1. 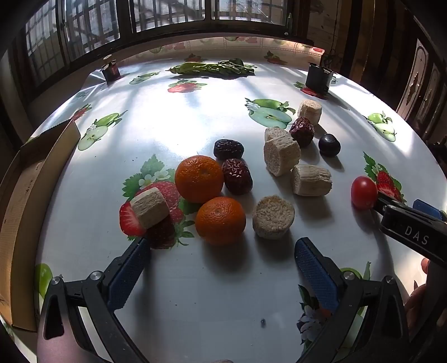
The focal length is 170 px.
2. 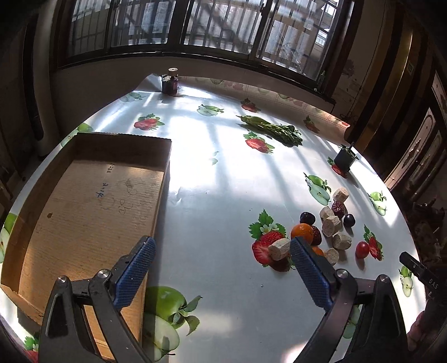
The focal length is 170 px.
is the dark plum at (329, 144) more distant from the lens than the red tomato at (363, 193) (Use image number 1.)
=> yep
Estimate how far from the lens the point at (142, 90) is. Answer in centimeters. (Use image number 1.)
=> 29.1 cm
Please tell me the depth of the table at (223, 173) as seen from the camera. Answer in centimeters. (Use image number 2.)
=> 29.1 cm
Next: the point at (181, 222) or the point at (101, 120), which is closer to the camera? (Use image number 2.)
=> the point at (181, 222)
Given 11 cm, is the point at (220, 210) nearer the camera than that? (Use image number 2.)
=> nope
